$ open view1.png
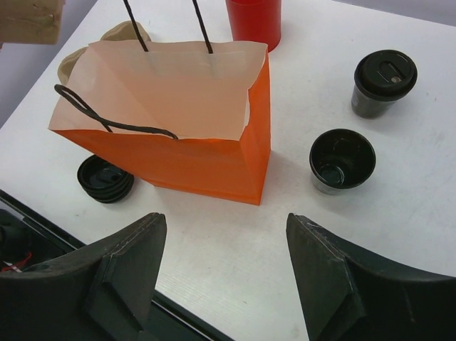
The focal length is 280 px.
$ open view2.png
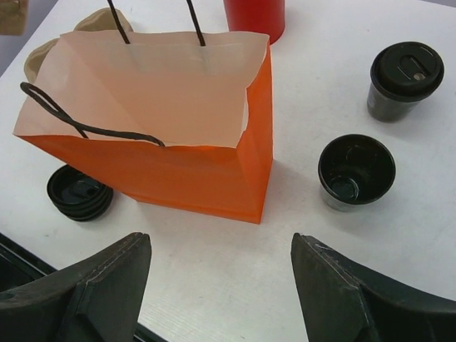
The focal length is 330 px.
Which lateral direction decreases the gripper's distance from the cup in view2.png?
Right
